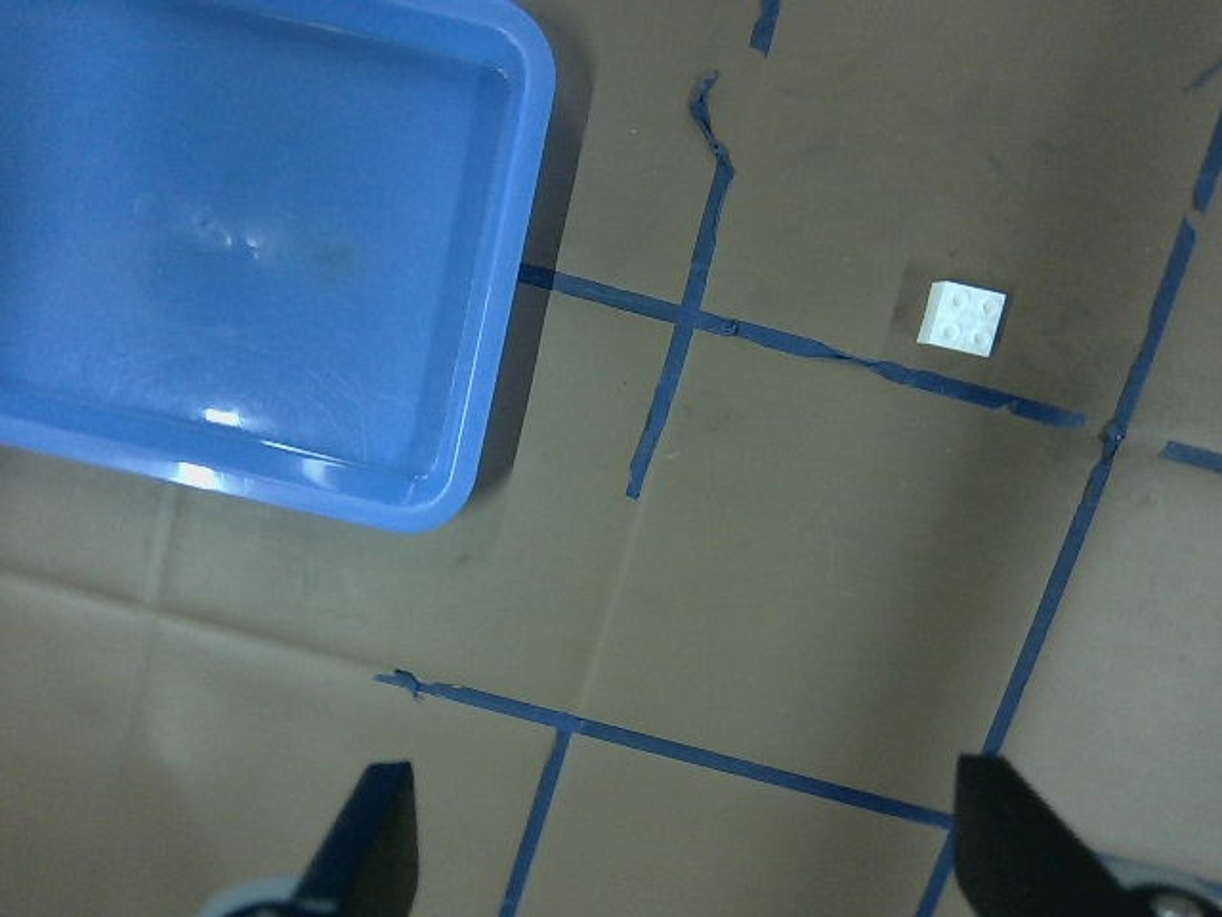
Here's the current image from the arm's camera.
Tell me if the white block near (961, 314) is wider than 5 cm.
A. No
B. Yes
-> A.
Checking: how far is the white block near (961, 314) from my camera right now?
A. 29.3 cm
B. 44.1 cm
-> B.
